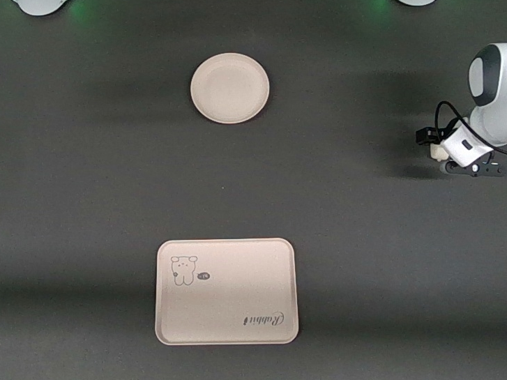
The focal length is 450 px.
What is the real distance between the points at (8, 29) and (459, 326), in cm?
132.5
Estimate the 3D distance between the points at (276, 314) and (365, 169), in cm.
39.0
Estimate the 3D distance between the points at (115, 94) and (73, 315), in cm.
53.6
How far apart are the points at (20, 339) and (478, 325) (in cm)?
96.8
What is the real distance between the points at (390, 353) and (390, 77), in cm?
64.3
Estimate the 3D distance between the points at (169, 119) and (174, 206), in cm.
22.4
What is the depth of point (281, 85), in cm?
116.1
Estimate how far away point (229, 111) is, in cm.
114.1
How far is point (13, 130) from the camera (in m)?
1.153
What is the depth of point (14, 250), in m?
1.042
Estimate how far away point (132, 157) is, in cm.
111.1
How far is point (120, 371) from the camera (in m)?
0.949
